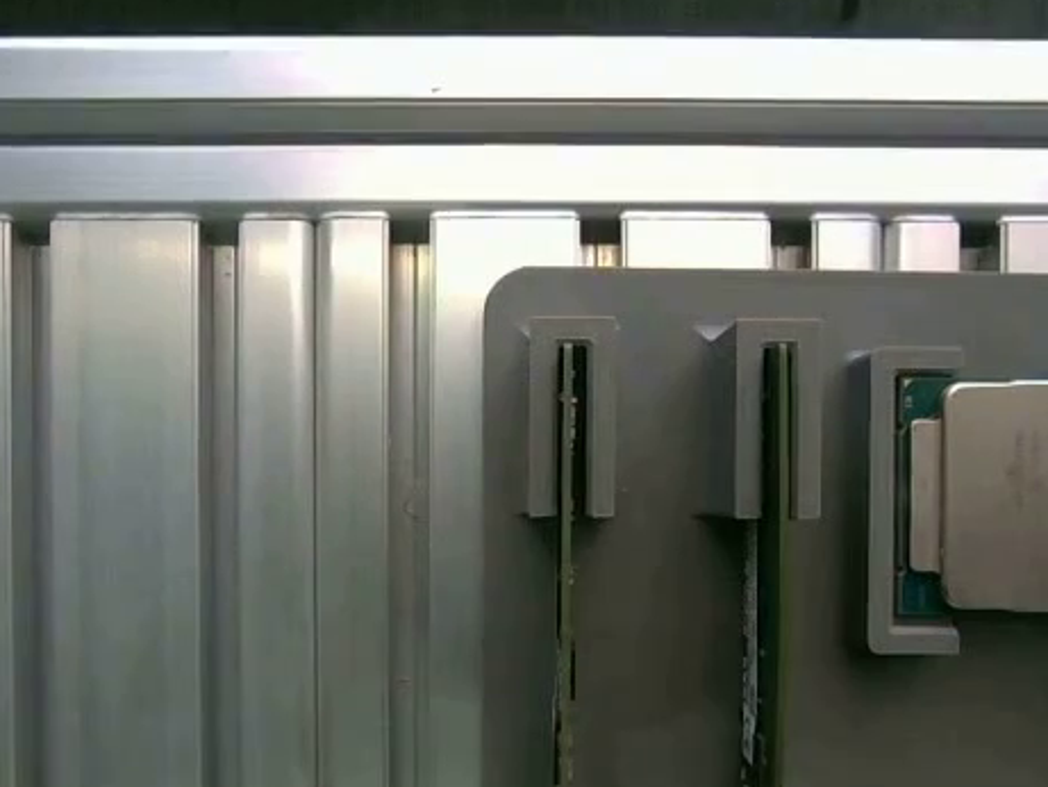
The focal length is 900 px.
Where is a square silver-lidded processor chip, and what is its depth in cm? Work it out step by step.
Location: (1044, 483)
Endpoints: (1043, 383), (1043, 610)
Apparent size = 610 - 383 = 227 px
Actual size ≈ 4.2 cm
Distance = focal length · actual size / apparent size = 900 · 4.2 / 227 = 16.7 cm
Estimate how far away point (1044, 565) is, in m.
0.166
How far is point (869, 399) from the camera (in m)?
0.170
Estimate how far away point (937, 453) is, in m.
0.167
